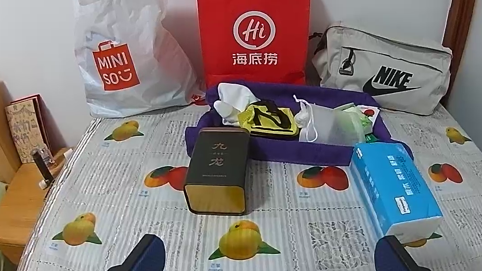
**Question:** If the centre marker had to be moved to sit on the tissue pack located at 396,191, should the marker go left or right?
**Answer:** Right

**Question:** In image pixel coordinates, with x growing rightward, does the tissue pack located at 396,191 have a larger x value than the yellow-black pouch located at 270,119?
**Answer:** Yes

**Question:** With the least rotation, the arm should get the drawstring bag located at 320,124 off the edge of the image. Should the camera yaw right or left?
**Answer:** Left

